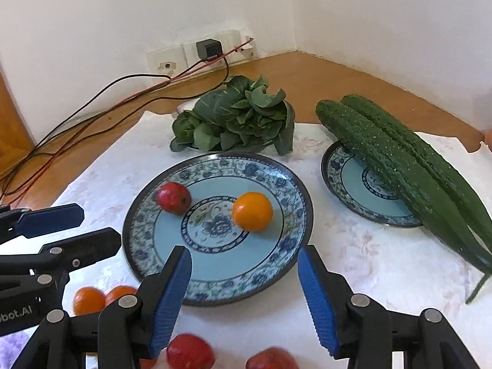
Q1. 0.6 in wide hole, the orange at 251,210 pass or not
Options: Yes | No
A1. No

Q2. What's the spatial distance between the plate at 235,263 and the cucumber at 465,205?
Options: 6 in | 12 in | 4 in | 8 in
A2. 8 in

